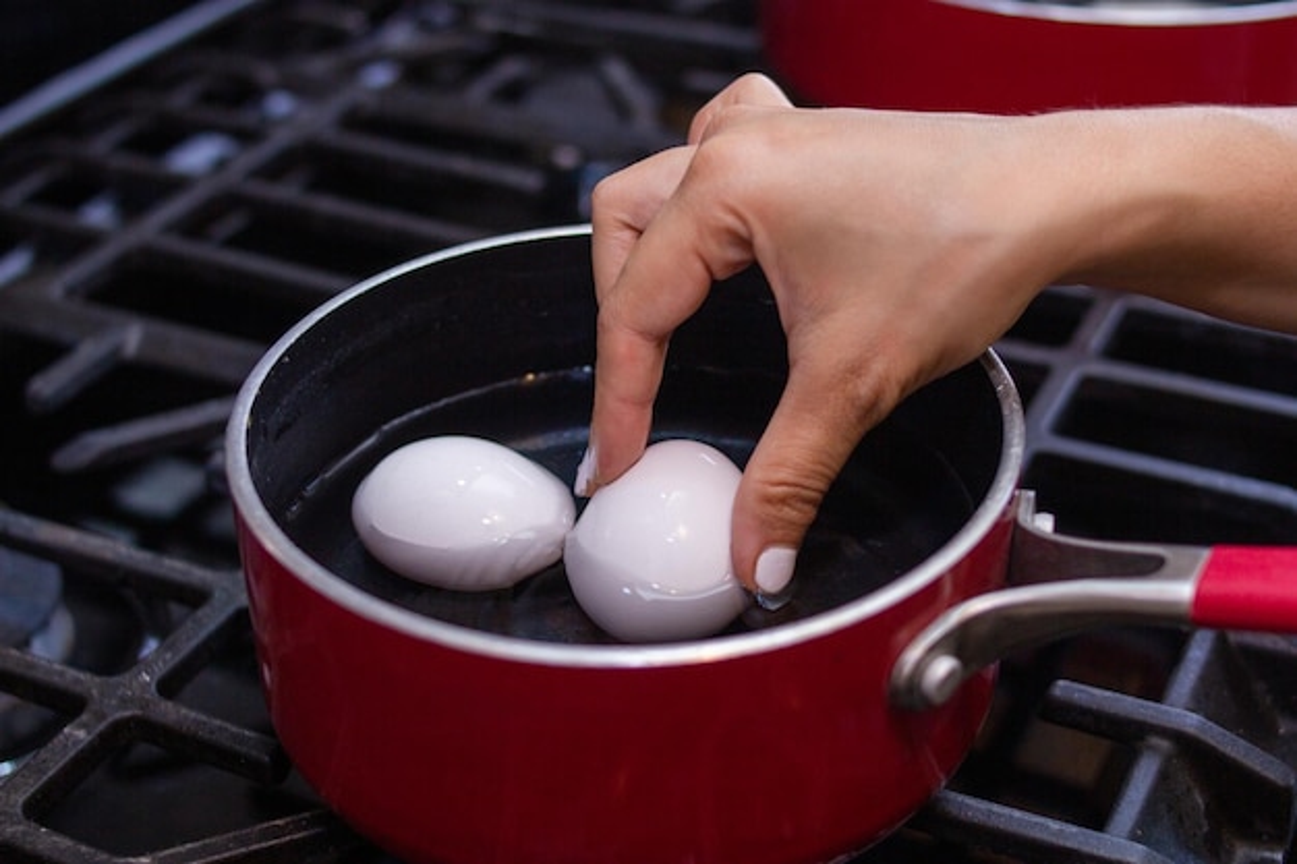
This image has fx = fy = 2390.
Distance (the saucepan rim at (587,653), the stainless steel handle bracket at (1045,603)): 10.3 cm
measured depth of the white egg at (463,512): 61.5 cm
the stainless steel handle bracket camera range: 52.8 cm
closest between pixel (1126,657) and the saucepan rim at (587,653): the saucepan rim at (587,653)
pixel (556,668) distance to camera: 50.6 cm
